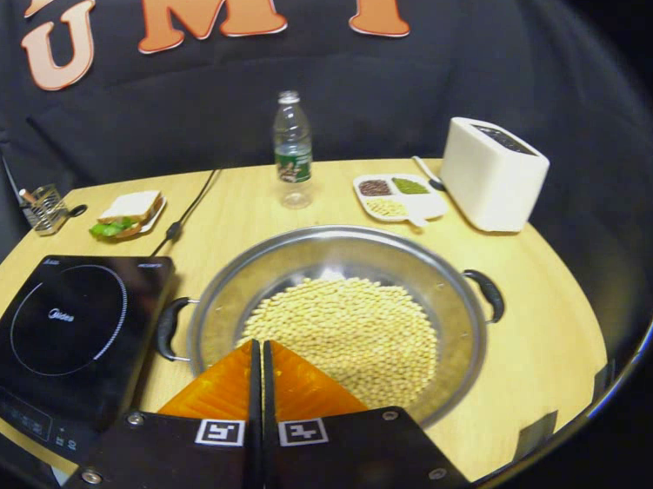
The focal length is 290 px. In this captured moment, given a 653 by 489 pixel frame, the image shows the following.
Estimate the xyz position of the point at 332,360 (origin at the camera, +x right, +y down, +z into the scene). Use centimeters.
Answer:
(1.2, 13.5, 26.4)

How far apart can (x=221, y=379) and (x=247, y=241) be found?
34.6cm

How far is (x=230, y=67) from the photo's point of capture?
1.620 feet

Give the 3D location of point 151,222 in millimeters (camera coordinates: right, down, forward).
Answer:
(-315, -42, 431)

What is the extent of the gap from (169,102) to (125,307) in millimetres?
575

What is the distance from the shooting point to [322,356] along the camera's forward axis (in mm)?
268

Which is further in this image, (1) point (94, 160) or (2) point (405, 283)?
(1) point (94, 160)

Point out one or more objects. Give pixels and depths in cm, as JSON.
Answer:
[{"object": "bean-filled pot", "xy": [338, 320], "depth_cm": 30.7}]

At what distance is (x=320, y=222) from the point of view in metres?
0.475

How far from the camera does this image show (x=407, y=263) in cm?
31.7

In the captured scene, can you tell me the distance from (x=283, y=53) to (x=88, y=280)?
655mm

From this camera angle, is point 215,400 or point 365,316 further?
point 365,316

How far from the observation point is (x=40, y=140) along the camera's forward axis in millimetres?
443

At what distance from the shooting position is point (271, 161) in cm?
70.7

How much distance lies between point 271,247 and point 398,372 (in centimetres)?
21.1

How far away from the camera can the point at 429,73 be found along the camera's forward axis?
582 millimetres

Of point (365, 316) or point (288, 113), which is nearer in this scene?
point (365, 316)

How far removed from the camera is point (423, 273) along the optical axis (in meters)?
0.306
